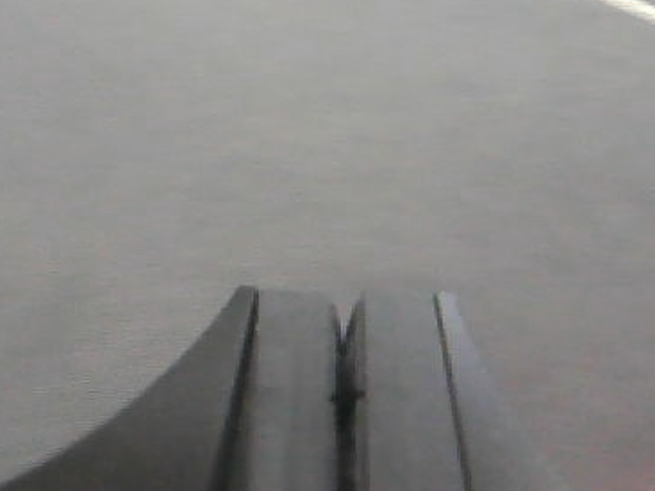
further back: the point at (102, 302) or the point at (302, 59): The point at (302, 59)
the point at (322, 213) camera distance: 36.9 cm
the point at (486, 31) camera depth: 58.8 cm
